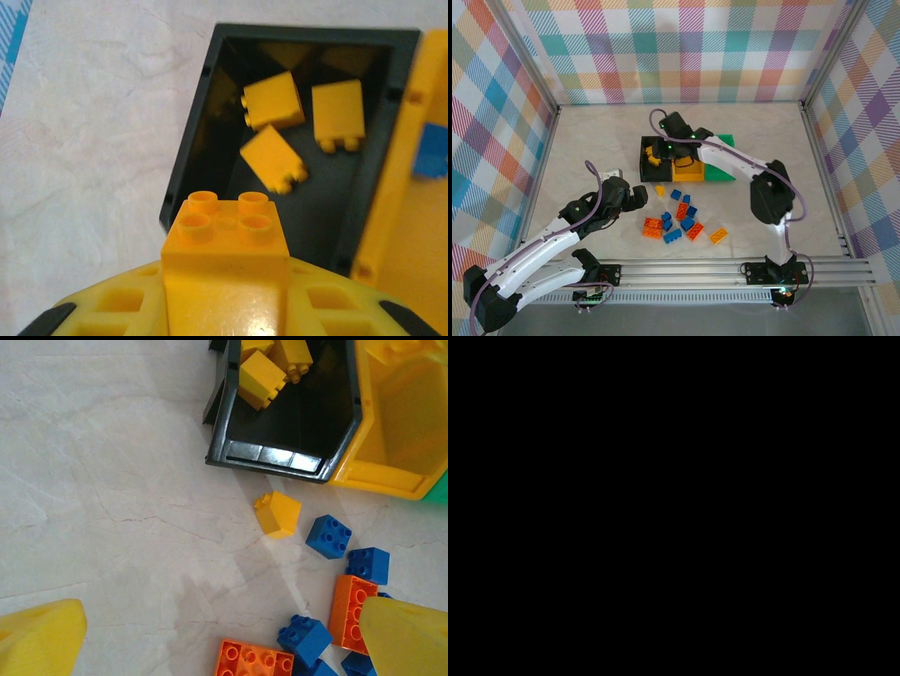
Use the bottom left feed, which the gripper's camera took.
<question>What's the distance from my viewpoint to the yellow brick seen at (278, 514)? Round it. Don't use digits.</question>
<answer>Twenty-four centimetres.</answer>
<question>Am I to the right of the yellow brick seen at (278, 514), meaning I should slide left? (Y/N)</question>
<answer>N.</answer>
